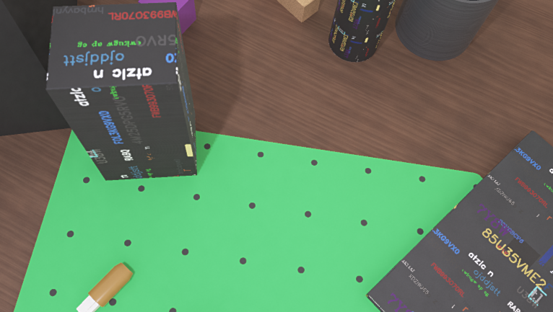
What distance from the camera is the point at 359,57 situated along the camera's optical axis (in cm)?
57.6

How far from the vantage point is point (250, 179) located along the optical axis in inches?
20.86

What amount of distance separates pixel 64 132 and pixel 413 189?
34.5 centimetres

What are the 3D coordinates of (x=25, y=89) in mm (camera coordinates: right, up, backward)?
(-213, 56, -465)

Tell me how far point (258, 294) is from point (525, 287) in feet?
0.776

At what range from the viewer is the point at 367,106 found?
0.570m

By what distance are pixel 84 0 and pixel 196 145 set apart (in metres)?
0.219

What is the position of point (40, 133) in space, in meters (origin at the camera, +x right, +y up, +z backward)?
(-0.231, 0.022, -0.538)

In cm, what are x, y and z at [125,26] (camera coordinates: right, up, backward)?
(-10.5, 9.1, -38.2)

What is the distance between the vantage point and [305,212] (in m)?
0.520

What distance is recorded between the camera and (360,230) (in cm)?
51.6

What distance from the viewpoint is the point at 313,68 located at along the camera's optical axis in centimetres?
58.4

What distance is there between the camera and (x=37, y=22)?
1.442 ft

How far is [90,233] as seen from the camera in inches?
19.70

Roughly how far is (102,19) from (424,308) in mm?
352

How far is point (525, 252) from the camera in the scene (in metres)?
0.506
